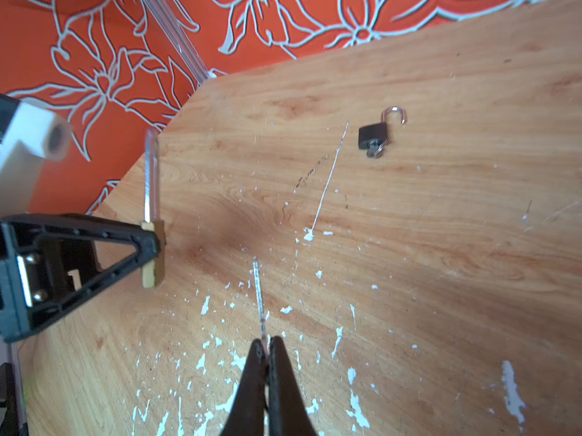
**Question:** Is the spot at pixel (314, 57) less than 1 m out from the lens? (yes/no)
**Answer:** yes

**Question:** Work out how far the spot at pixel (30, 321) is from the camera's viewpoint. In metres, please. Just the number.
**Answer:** 0.126

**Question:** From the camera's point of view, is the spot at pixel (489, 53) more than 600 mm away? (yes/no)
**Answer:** no

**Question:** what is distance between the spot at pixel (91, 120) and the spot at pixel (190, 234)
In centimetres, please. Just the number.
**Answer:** 46.5

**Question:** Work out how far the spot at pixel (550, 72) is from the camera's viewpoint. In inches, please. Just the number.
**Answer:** 10.3

